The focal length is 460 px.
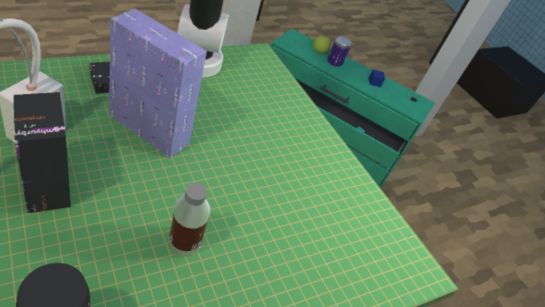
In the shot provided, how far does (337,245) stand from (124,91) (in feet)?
1.514

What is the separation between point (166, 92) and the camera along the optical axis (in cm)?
74.1

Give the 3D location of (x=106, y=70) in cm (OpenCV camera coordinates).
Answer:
(-34.6, -17.3, 91.6)

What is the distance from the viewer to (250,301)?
0.680m

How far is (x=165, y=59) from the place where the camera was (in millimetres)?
701

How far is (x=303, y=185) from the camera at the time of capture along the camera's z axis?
2.859 ft

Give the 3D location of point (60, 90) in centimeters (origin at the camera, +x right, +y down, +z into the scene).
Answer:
(-36.2, -10.7, 74.7)

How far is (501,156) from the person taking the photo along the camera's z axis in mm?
2631

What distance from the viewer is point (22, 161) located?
23.51 inches

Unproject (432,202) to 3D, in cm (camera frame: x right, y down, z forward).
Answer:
(74.6, 22.6, 222.9)

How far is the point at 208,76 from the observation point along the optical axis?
1025 mm

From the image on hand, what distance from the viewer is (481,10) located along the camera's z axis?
2.005m

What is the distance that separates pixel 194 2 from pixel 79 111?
12.43 inches

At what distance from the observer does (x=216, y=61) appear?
102.0cm
